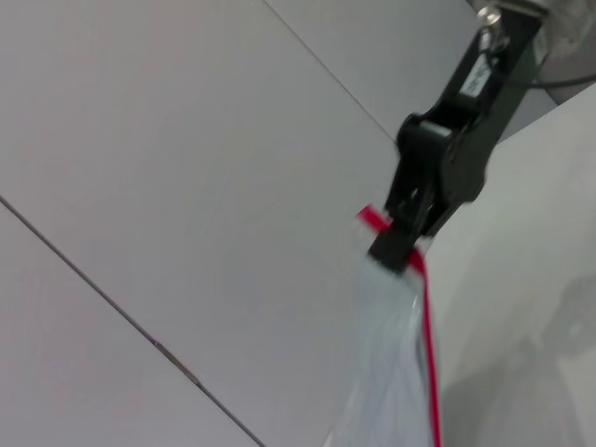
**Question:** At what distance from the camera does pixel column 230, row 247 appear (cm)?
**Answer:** It's 47.9 cm away.

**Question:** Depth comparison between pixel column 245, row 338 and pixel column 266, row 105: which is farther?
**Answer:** Pixel column 266, row 105 lies farther out.

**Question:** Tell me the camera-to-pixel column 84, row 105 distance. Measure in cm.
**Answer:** About 45.7 cm from the camera.

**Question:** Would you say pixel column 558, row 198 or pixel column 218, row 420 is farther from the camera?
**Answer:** The more distant is pixel column 558, row 198.

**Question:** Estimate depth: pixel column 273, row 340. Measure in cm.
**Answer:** That's 46.9 cm.

